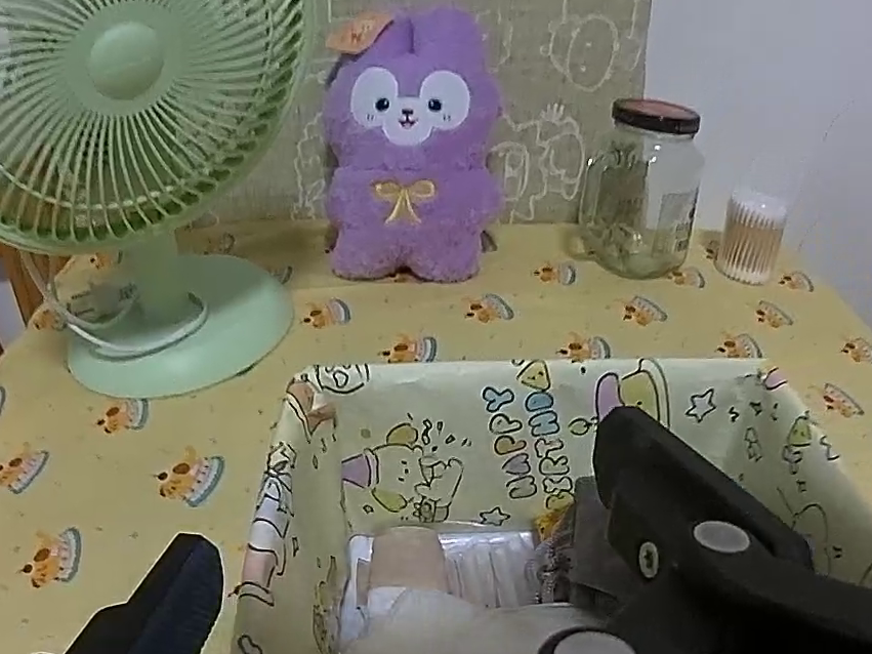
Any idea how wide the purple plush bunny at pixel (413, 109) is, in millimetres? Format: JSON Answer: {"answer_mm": 124}
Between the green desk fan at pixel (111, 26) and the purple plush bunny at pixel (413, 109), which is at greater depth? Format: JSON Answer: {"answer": "purple plush bunny"}
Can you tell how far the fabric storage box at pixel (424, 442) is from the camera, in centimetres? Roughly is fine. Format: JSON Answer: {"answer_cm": 24}
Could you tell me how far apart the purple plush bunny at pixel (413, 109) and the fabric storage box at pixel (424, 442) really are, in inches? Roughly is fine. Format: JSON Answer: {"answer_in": 12}
